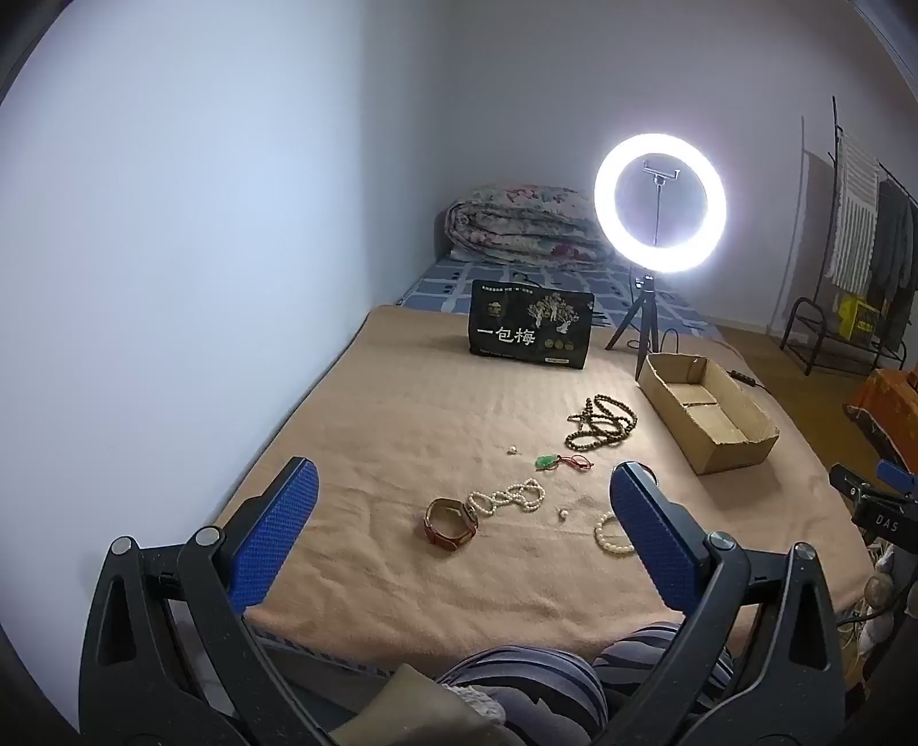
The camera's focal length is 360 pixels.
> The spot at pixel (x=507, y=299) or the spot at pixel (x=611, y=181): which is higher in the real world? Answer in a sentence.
Of the spot at pixel (x=507, y=299) and the spot at pixel (x=611, y=181), the spot at pixel (x=611, y=181) is higher.
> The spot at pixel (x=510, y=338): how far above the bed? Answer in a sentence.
Measured up from the bed, the spot at pixel (x=510, y=338) is at 39 millimeters.
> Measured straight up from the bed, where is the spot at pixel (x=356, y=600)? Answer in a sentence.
Relative to the bed, the height of the spot at pixel (x=356, y=600) is 0 millimeters.
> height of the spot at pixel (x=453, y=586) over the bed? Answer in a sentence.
Measured up from the bed, the spot at pixel (x=453, y=586) is at 0 millimeters.
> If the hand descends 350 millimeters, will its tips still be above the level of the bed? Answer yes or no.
No.
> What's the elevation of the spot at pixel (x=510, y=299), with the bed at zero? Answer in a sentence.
The spot at pixel (x=510, y=299) is 113 millimeters above the bed.
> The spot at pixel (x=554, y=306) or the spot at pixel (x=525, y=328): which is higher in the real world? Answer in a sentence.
Of the spot at pixel (x=554, y=306) and the spot at pixel (x=525, y=328), the spot at pixel (x=554, y=306) is higher.
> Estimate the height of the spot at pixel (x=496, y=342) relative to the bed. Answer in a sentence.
The spot at pixel (x=496, y=342) is 29 millimeters above the bed.
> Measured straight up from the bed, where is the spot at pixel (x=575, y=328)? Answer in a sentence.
The spot at pixel (x=575, y=328) is 77 millimeters above the bed.
